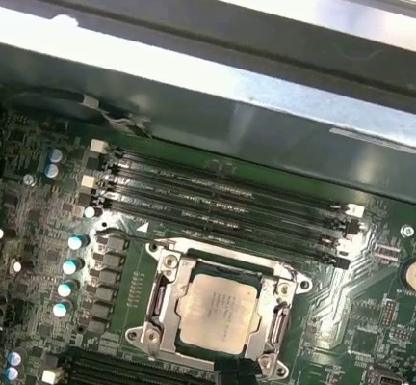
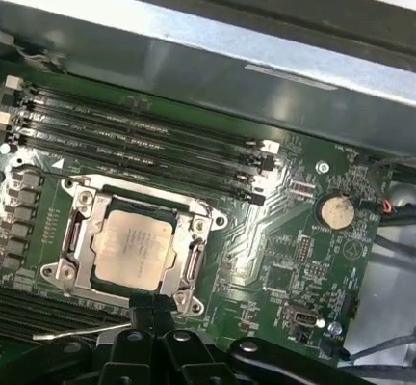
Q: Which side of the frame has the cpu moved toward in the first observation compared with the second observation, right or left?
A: Right.
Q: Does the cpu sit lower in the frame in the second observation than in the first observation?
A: No.
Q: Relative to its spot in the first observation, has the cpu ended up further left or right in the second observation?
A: Left.
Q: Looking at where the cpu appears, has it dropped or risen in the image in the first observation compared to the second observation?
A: Dropped.
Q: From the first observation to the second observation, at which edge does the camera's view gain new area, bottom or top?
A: Bottom.
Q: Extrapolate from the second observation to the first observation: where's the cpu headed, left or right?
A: Right.
